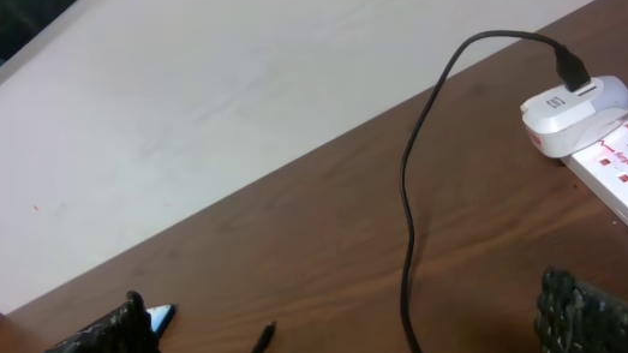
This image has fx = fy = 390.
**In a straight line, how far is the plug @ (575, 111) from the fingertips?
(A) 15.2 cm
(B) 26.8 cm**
(B)

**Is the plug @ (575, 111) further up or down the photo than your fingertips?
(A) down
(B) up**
(B)

